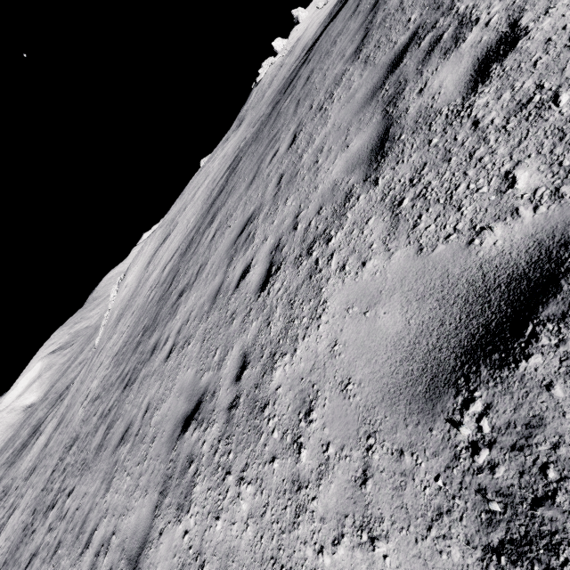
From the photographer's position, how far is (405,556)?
140 cm

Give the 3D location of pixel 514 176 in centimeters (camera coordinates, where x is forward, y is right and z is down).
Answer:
(182, 146, -69)

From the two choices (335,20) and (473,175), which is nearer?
(473,175)

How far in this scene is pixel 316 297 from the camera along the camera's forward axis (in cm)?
297

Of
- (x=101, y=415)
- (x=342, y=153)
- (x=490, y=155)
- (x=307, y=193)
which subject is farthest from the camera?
(x=101, y=415)

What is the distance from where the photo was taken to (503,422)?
1329 millimetres

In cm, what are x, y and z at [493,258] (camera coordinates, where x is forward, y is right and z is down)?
(170, 124, -16)

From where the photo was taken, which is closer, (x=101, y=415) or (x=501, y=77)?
(x=501, y=77)

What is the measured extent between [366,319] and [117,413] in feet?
31.2

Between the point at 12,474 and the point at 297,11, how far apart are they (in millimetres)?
94766

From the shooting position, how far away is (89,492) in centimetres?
710

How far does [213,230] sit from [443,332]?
365 inches

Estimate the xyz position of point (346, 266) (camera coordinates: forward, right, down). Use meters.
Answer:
(2.79, 0.61, -0.18)

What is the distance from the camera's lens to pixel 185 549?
2854 mm

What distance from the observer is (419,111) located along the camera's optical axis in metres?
2.96

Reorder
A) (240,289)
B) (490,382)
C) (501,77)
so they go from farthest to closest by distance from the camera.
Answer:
(240,289)
(501,77)
(490,382)

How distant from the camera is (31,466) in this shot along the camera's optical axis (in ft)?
103

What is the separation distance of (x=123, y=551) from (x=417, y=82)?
284 inches

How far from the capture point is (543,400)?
125cm

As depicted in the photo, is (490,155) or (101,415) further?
(101,415)

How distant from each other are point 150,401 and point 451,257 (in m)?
6.76

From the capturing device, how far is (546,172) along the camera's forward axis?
167 centimetres

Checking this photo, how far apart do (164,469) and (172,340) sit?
3640 millimetres
